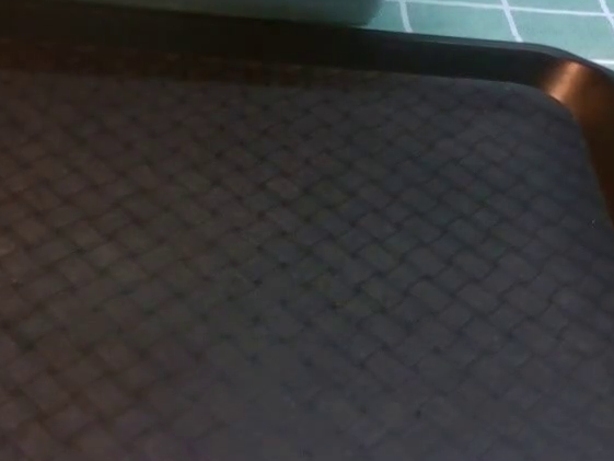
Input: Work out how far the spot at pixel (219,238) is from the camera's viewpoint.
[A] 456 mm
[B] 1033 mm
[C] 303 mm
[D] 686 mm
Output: C
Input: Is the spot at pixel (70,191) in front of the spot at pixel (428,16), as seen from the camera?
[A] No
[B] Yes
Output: B
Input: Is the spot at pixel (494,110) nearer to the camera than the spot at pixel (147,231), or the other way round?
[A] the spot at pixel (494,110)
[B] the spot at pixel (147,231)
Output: B
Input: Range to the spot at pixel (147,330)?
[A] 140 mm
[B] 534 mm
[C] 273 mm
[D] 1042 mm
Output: C
